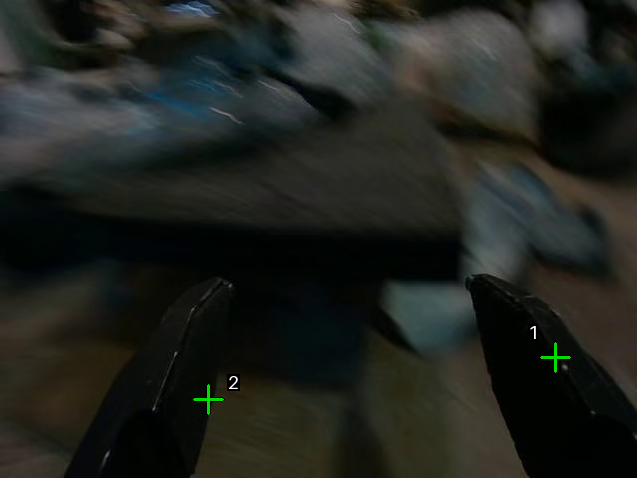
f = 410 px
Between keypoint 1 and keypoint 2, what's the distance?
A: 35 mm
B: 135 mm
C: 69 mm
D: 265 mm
C
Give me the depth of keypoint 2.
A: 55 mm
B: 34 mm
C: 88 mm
C
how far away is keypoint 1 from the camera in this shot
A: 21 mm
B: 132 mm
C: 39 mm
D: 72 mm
D
